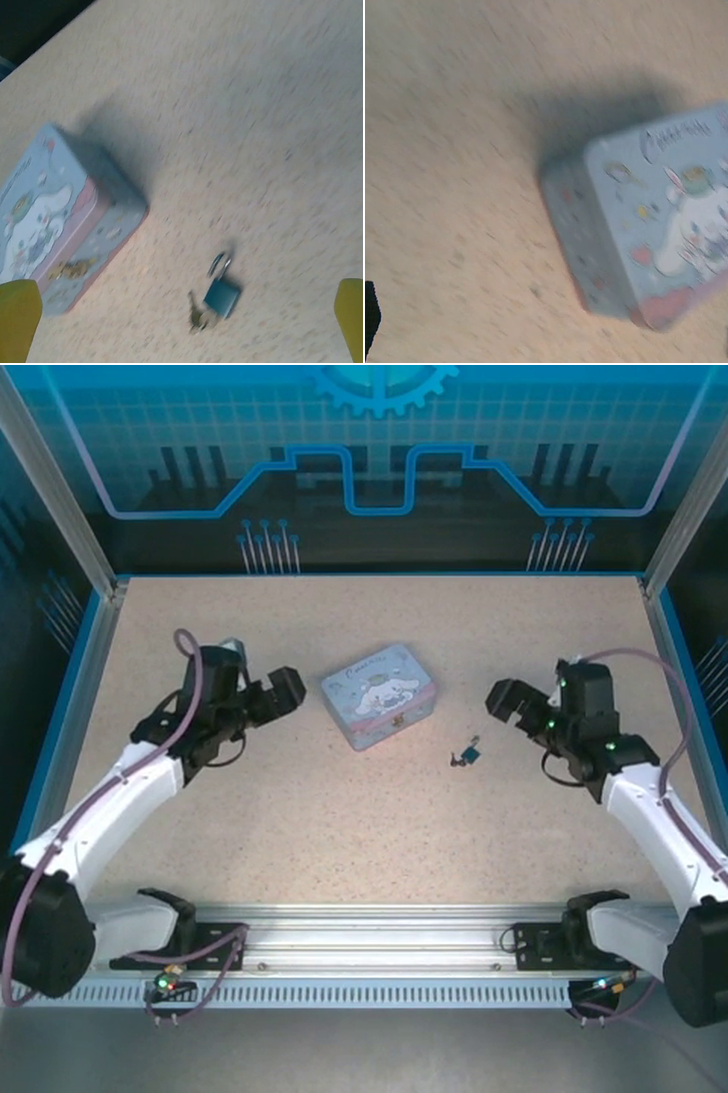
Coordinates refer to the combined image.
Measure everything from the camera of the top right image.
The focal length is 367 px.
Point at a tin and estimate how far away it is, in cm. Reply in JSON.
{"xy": [671, 214], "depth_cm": 25.5}
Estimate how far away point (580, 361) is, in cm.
27.8
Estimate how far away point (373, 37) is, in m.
0.261
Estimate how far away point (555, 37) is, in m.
0.342
